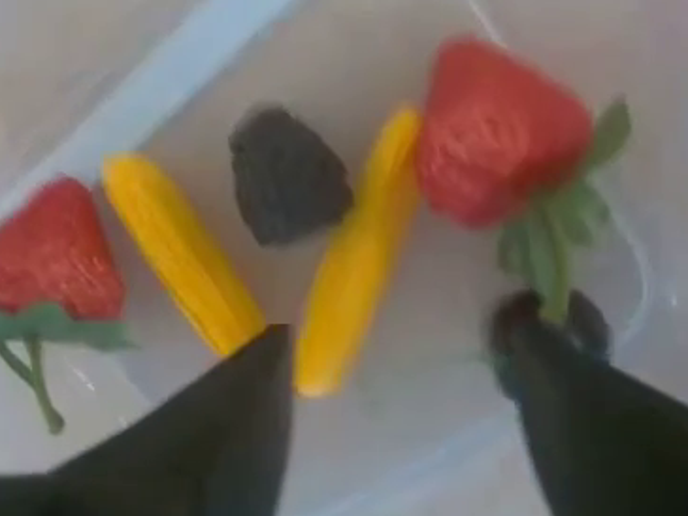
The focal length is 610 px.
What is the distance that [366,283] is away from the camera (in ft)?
0.425

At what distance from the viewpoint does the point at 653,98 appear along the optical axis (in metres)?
0.130

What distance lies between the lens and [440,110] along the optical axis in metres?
0.108

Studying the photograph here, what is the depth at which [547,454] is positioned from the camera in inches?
3.64

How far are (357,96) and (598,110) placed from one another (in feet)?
0.168

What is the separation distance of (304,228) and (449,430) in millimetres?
68

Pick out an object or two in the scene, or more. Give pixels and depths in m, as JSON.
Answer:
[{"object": "dark berry", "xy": [285, 172], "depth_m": 0.119}]

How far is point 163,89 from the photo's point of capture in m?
0.139

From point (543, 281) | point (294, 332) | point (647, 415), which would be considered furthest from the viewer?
point (294, 332)

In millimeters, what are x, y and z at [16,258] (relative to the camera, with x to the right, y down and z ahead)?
(-69, 0, 129)

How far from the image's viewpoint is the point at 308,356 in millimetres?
135

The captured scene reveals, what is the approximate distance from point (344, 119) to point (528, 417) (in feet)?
0.245

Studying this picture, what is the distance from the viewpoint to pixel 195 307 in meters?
0.134

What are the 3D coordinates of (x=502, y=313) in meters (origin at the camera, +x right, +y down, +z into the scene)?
(0.036, 0.013, 0.139)

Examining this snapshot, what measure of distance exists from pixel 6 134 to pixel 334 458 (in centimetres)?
11.4

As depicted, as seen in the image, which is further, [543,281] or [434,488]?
[434,488]

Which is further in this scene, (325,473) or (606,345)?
(325,473)

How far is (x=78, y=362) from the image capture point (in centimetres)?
15.9
